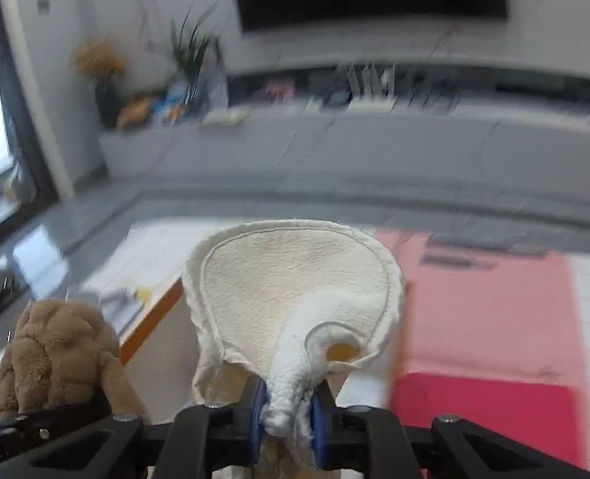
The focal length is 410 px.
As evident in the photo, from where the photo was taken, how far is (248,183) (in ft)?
6.463

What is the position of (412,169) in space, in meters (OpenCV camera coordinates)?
(0.488, -0.301, 1.690)

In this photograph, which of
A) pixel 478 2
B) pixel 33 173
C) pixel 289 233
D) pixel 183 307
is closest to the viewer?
pixel 289 233

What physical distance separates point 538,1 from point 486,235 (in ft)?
3.469

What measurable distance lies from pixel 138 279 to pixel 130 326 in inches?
4.22

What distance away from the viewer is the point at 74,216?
206.8 centimetres

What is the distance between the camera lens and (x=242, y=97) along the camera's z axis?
2130mm

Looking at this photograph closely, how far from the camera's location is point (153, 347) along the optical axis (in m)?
0.334

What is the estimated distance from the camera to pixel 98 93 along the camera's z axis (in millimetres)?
2213

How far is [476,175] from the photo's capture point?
1583 mm

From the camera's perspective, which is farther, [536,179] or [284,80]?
[284,80]

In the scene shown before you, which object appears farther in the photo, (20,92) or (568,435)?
(20,92)

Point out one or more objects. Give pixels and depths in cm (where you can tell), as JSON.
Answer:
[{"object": "pink mat", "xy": [490, 299], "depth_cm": 44.9}, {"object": "red box", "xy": [485, 416]}, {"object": "white round-edged cloth", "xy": [296, 288], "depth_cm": 14.5}, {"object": "plush dog", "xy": [56, 355], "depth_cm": 18.0}]

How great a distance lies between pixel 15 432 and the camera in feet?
0.430

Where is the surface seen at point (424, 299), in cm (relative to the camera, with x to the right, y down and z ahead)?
(15.2, 6.7, 46.9)

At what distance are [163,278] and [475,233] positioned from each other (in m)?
1.093

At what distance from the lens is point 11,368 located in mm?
176

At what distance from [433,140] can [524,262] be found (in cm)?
120.0
